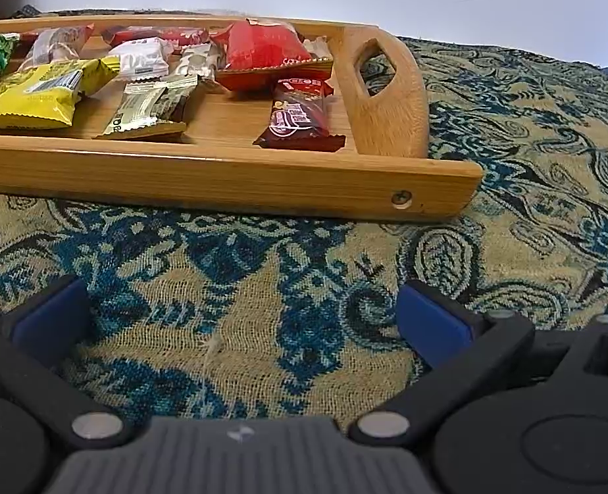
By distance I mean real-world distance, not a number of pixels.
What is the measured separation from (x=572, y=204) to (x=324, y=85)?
0.148m

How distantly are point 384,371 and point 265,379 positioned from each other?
0.113ft

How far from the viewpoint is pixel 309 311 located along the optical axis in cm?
15.6

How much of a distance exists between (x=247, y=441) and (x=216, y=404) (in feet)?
0.236

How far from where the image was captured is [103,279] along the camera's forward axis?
15.6 centimetres

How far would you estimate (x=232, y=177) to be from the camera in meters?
0.176

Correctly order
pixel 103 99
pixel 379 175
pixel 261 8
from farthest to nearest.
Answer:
pixel 261 8
pixel 103 99
pixel 379 175

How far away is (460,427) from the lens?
0.061 metres

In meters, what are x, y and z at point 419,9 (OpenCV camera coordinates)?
(0.157, -0.299, 0.569)

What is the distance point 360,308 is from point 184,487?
0.374 feet

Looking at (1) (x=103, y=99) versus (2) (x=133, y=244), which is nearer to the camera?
(2) (x=133, y=244)

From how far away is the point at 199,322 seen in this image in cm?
14.7

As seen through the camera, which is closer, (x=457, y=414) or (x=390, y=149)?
(x=457, y=414)

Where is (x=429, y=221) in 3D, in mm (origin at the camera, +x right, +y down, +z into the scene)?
(51, -9, 195)

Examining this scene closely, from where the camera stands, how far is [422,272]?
174 mm

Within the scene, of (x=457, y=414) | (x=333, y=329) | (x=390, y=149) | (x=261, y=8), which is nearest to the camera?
(x=457, y=414)

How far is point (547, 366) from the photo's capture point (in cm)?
8.5

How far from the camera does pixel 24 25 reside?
35.0 centimetres

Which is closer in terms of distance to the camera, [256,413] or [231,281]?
[256,413]

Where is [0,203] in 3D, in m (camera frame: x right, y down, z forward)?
(-0.125, -0.014, 0.175)

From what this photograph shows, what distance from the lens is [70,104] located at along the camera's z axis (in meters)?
0.210

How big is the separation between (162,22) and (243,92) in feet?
0.489

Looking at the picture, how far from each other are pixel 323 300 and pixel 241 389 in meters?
0.043
